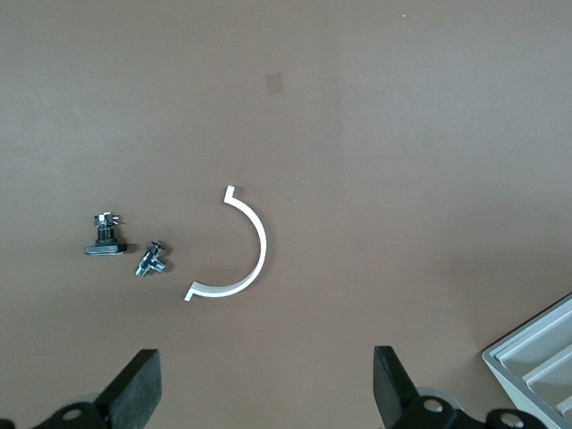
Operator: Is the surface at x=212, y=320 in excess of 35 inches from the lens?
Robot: no
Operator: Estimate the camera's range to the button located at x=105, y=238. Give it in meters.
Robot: 0.557 meters, roughly.
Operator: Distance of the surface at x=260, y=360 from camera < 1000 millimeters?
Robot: yes
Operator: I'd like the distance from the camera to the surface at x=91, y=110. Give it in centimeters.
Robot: Approximately 54.3 centimeters.
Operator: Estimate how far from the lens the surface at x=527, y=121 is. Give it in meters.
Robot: About 0.553 meters from the camera.
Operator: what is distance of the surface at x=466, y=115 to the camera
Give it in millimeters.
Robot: The depth is 551 millimeters.
